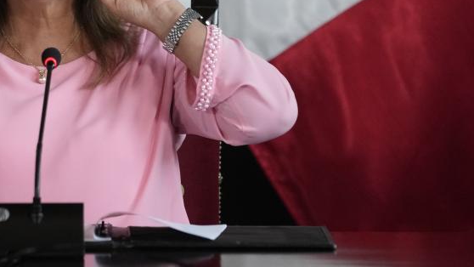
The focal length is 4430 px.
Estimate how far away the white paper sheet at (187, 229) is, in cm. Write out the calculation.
Endpoints: (97, 223), (227, 227)
Real size ~ 18.3 cm
Size in pixels = sqrt((227 - 97)**2 + (227 - 223)**2) = 130 px
Distance from the camera = focal length * real size / size in pixels = 4430 * 18.3 / 130 = 623.6 cm
